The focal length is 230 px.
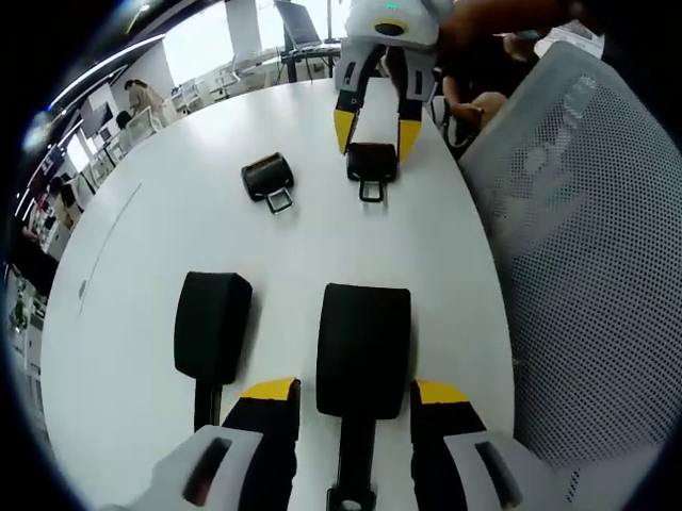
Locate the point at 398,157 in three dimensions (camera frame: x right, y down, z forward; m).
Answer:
(0.048, -0.116, 0.205)

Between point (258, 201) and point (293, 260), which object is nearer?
point (293, 260)

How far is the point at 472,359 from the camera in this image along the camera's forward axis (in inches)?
5.01

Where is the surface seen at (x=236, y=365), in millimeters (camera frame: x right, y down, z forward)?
(-76, 63, 127)

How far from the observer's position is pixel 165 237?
18.9 cm

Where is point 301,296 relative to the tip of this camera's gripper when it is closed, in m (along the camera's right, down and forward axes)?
(-0.038, -0.041, 0.037)

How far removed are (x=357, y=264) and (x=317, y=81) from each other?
58.6cm

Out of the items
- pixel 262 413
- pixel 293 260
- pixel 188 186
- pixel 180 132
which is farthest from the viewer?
pixel 180 132

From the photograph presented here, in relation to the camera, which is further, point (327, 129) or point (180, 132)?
point (180, 132)

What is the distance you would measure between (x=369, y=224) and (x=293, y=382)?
0.131m

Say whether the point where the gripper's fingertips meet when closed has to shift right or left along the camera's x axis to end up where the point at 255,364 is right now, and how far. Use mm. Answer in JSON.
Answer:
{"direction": "left", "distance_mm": 66}

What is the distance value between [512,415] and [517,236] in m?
0.145

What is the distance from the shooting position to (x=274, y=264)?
16.6cm

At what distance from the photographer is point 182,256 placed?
0.175 metres

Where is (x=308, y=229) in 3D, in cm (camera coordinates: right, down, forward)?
(-3.4, -3.4, 18.1)

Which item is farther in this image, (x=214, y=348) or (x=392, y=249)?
(x=392, y=249)

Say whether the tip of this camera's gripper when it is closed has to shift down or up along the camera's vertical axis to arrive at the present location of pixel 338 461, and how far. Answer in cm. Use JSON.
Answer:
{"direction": "down", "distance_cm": 5.7}

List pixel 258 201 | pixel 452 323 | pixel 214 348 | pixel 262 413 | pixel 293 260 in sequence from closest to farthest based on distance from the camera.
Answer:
pixel 262 413
pixel 214 348
pixel 452 323
pixel 293 260
pixel 258 201

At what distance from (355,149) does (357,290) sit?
14.7cm

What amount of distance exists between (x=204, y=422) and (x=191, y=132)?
553mm

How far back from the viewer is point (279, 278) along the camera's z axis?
160 mm

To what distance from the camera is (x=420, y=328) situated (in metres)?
0.140

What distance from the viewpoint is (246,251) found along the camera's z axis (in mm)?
173

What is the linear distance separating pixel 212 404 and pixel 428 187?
0.850 feet

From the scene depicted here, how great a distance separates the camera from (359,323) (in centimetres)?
11.3

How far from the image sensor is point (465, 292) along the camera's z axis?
150 millimetres

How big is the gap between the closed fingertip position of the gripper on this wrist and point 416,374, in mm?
39
